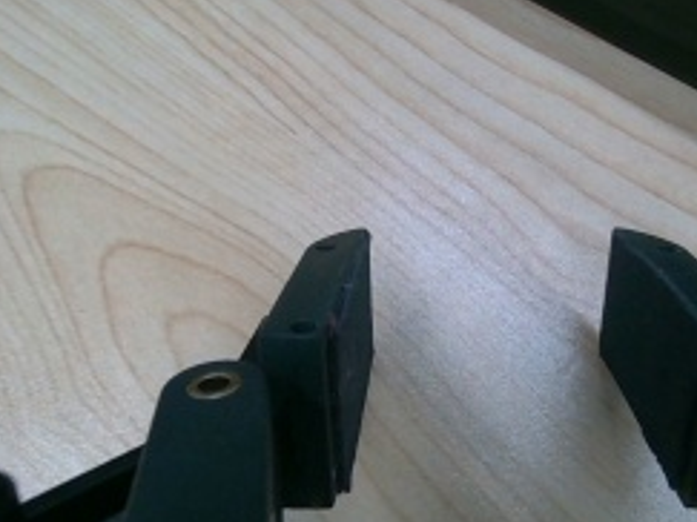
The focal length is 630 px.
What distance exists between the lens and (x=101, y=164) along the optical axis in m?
0.141

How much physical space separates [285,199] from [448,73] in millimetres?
49

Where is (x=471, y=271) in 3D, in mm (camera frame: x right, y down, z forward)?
(23, 2, 116)

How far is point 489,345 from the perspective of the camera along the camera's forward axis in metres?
0.108

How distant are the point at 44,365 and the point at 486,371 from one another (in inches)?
3.07

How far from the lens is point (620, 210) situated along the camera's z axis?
4.64 inches

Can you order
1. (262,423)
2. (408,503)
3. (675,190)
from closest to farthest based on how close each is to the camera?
(262,423), (408,503), (675,190)

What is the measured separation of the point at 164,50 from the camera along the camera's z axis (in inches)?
6.20

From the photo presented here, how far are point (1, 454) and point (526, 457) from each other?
3.39 inches

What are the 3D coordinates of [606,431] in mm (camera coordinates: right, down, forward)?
(42, 28, 98)

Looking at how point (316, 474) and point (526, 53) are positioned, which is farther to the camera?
point (526, 53)

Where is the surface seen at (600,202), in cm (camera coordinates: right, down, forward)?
(5.1, -1.2, 11.9)

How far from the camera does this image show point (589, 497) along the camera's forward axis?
0.093 m

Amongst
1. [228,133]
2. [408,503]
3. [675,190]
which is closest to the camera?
[408,503]

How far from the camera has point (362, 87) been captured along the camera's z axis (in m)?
0.143

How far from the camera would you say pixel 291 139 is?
0.453 feet

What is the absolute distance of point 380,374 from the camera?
10.8cm

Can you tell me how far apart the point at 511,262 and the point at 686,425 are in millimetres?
52

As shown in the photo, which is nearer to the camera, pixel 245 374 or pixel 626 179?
pixel 245 374

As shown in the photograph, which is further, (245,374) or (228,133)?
(228,133)

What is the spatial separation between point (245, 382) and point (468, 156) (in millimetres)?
79

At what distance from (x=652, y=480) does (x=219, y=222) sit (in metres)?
0.092

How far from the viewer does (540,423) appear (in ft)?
0.328
